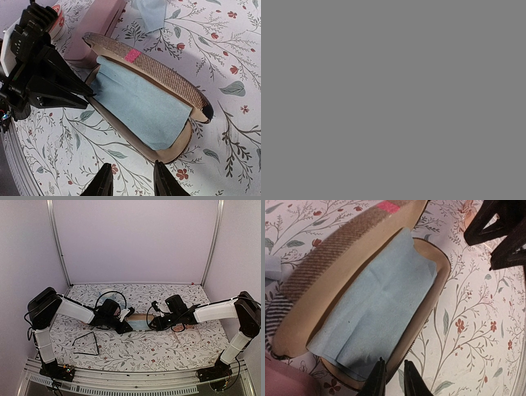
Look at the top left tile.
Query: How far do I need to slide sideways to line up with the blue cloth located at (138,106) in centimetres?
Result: 0.8 centimetres to the right
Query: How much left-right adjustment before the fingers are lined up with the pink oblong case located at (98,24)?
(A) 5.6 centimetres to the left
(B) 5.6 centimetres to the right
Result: (A)
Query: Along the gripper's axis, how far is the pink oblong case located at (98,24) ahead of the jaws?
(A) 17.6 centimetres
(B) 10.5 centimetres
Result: (A)
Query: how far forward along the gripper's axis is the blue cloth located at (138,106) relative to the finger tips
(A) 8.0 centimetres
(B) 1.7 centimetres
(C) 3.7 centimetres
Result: (A)
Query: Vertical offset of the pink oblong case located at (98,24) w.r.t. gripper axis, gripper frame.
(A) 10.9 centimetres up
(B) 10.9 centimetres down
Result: (A)
